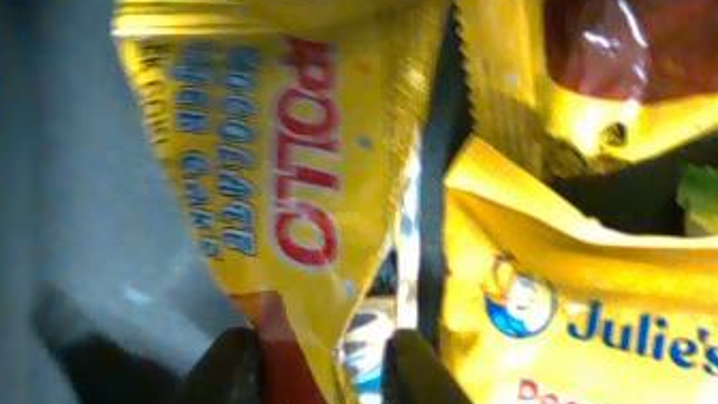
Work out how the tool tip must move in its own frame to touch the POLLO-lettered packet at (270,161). Left: 0.6 centimeters, up: 2.5 centimeters and forward: 1.2 centimeters.
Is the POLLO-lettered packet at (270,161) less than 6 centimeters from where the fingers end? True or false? True.
